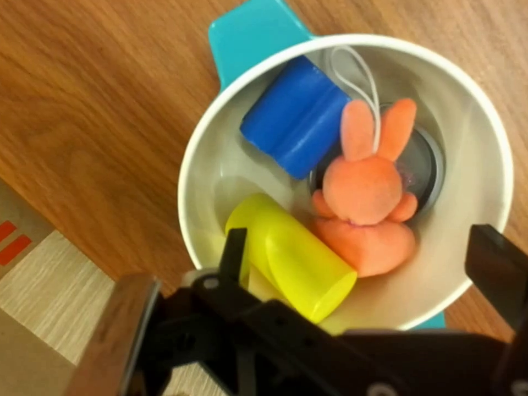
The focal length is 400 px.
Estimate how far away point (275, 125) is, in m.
0.165
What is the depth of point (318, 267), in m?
0.170
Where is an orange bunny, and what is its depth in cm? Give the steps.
Location: (364, 205)
Edge pixels: (364, 102), (365, 276)
Span in pixels = sqrt((365 - 364)^2 + (276 - 102)^2) = 174 px
Physical span: about 7.9 cm
Depth = focal length * physical span / span in pixels = 400 * 7.9 / 174 = 18.2 cm
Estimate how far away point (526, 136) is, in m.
0.209
